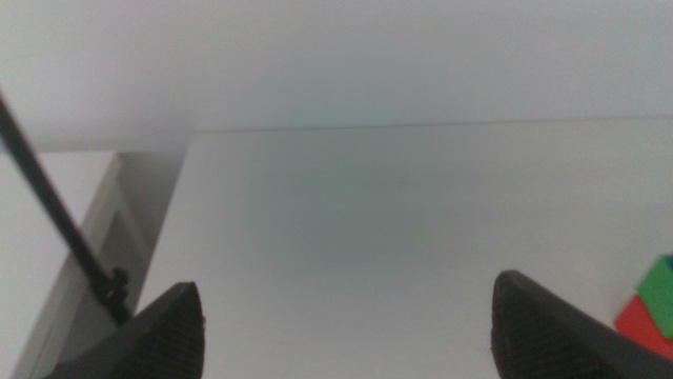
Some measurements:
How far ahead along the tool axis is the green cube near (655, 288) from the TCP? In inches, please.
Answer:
About 9.7 inches.
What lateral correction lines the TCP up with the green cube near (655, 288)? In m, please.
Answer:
0.265 metres to the right, approximately.
